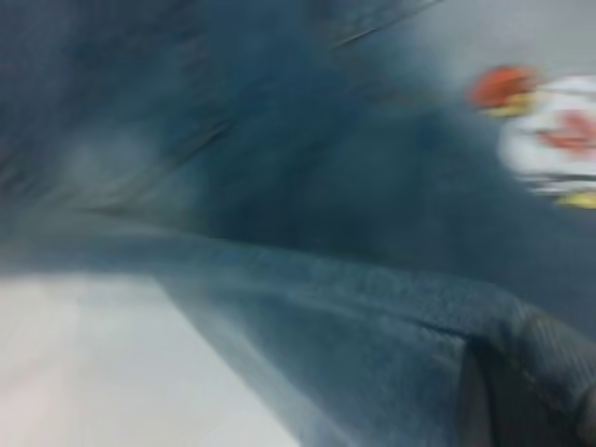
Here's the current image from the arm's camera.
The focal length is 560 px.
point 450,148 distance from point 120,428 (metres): 0.211
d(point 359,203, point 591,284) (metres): 0.109
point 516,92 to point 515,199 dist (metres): 0.054
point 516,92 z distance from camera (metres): 0.278
